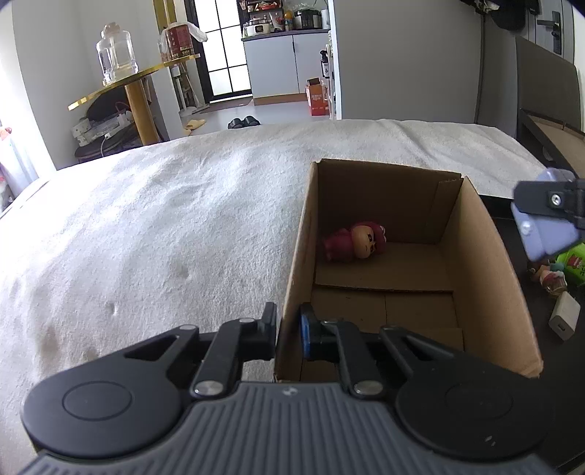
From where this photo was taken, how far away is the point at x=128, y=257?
31.0 centimeters

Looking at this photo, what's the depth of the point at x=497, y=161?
39.9 centimeters

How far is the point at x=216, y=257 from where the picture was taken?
29.0 centimeters

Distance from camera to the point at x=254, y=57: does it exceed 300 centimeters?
no

